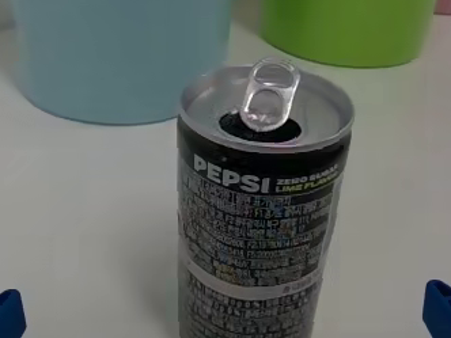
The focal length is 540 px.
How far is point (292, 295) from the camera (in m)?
0.172
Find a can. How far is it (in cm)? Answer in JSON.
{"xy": [261, 173], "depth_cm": 14.3}
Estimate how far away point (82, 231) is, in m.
0.257
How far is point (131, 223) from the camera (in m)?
0.263
